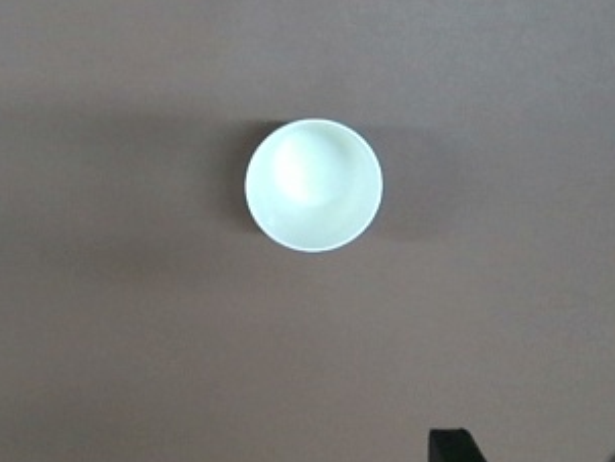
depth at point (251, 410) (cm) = 55.9
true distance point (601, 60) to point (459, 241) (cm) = 14.7
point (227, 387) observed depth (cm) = 55.5
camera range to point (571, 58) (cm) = 50.8
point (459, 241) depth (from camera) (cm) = 53.3
